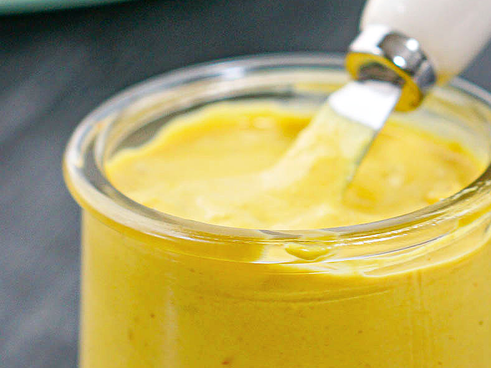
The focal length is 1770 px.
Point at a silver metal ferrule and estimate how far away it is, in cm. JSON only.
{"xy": [391, 63], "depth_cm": 27.9}
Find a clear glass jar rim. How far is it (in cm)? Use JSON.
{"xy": [356, 234], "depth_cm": 25.3}
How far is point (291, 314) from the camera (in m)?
0.257
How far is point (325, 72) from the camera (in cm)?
30.8
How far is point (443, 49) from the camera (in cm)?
28.2
